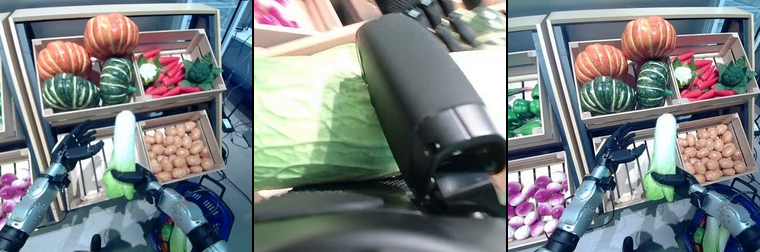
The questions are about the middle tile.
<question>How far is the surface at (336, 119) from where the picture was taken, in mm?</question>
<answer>80 mm.</answer>
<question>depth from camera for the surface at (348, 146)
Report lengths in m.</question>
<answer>It's roughly 0.080 m from the lens.</answer>
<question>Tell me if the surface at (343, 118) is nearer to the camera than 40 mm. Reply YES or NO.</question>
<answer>NO.</answer>
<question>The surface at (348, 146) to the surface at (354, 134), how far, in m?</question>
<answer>Around 0.006 m.</answer>
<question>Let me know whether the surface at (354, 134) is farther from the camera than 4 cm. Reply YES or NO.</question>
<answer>YES.</answer>
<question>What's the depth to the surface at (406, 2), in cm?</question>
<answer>23.5 cm or so.</answer>
